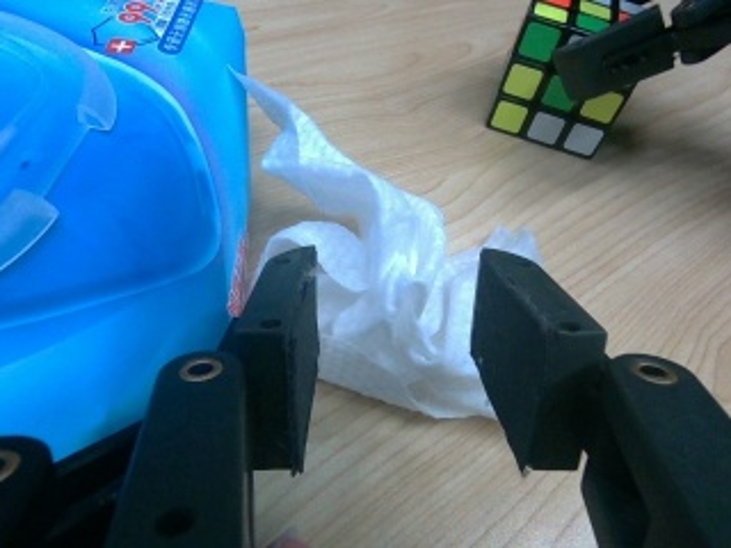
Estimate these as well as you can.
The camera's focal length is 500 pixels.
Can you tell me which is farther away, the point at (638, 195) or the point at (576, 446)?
the point at (638, 195)
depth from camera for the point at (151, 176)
approximately 0.106 m
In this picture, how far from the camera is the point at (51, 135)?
approximately 0.099 m
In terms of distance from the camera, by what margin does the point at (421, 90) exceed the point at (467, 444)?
approximately 0.125 m
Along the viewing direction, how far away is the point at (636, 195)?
approximately 0.238 m
